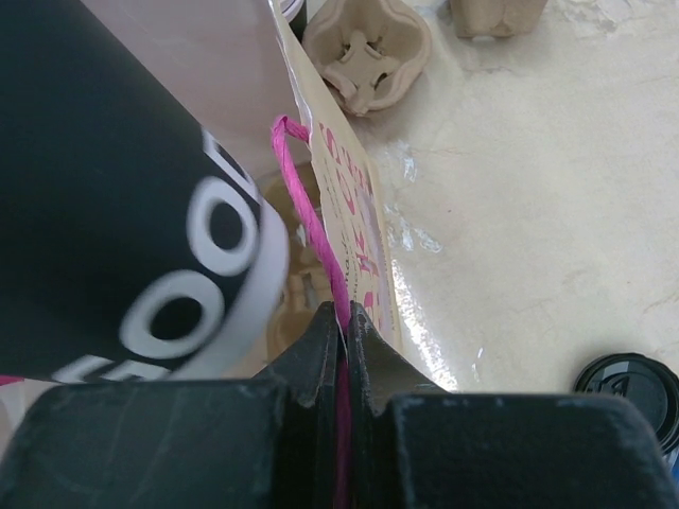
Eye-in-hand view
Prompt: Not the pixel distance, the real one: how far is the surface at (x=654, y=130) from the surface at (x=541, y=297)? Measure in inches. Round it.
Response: 8 inches

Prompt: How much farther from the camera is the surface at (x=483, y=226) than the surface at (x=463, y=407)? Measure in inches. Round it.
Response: 15 inches

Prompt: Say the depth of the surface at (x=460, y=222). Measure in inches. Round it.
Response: 16 inches

